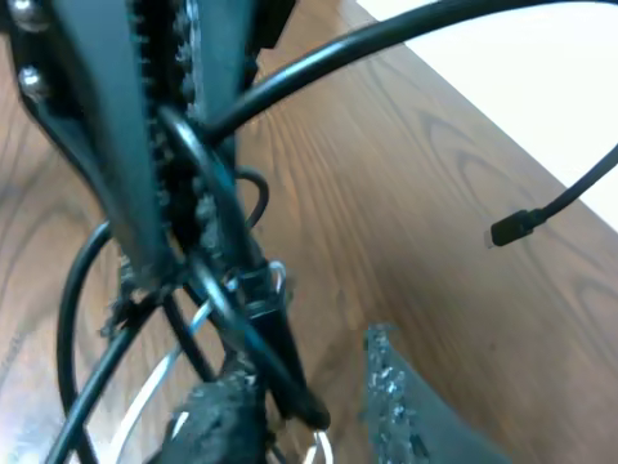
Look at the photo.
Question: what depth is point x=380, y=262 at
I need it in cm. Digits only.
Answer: 39.7

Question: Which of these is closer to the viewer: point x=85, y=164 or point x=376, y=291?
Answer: point x=85, y=164

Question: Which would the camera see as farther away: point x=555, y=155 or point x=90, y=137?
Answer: point x=555, y=155

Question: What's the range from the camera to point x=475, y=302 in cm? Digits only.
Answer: 37.8

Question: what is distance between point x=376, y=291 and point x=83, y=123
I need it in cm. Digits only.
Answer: 30.2

